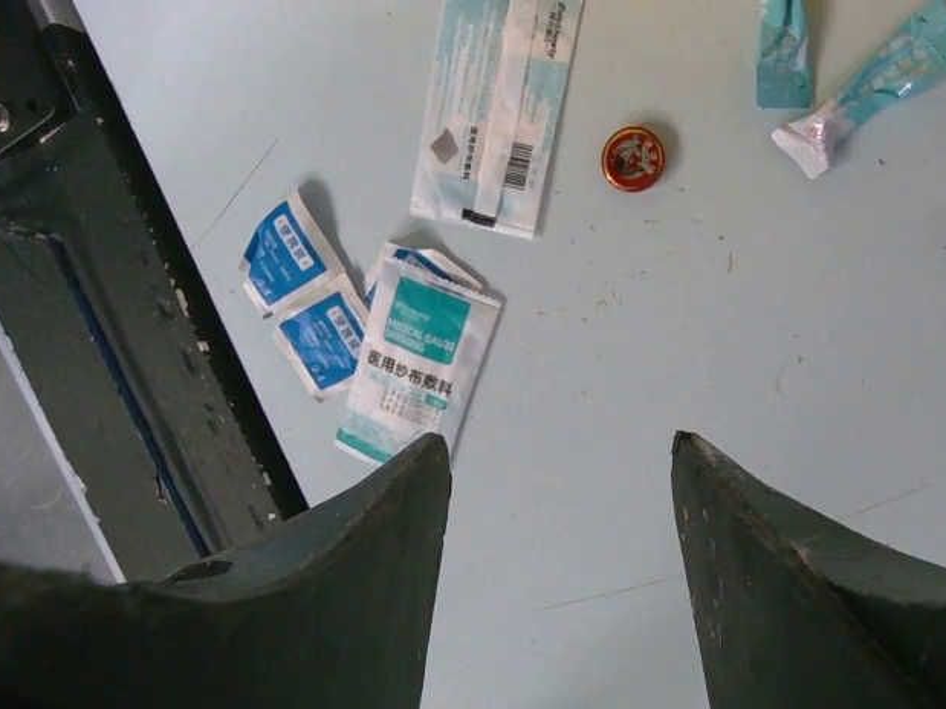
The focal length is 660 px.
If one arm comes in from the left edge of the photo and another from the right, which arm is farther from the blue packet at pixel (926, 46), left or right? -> left
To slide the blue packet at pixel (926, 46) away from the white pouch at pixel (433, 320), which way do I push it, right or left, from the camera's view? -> right
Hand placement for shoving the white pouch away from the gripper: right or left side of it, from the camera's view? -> right
